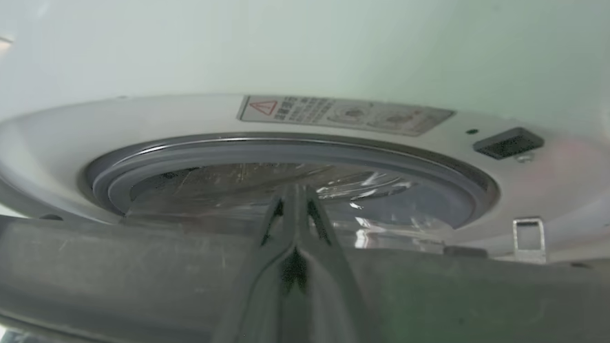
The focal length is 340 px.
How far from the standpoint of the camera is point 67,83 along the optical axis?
0.365 feet

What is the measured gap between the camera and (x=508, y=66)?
10.4 centimetres

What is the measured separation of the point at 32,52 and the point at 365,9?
9.8 cm

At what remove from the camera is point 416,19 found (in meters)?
0.088

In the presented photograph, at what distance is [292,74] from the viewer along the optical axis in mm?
105

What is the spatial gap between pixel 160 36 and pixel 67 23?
0.024 m

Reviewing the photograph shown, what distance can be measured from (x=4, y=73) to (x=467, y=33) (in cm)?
14.4

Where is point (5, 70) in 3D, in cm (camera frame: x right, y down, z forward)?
(-9.8, -3.3, 10.6)

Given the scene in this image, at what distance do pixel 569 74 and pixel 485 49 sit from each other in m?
0.033

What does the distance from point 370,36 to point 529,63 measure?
0.051m

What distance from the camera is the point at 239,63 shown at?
102 millimetres

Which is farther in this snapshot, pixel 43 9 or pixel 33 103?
pixel 33 103

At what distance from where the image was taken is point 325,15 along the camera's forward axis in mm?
86

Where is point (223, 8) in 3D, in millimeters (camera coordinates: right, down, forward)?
(-20, -41, 84)

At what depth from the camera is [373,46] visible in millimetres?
96

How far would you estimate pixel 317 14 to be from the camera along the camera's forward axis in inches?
3.39

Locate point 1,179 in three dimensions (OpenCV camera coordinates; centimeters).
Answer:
(-21.4, 0.5, 22.5)

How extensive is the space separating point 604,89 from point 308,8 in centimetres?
10.2

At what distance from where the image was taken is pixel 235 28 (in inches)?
3.55

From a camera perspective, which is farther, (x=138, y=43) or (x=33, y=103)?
(x=33, y=103)
